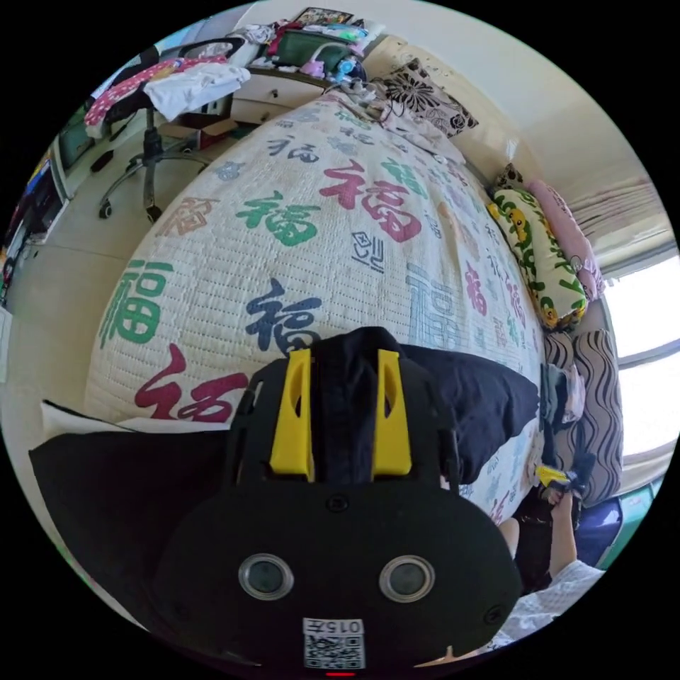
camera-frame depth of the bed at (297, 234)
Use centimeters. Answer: 20.3 centimeters
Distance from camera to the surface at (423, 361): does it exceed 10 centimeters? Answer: yes
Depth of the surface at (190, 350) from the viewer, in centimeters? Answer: 13.9 centimeters
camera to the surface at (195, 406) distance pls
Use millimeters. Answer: 131 millimeters
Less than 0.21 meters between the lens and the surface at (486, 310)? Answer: no
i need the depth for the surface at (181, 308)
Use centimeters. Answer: 13.9 centimeters
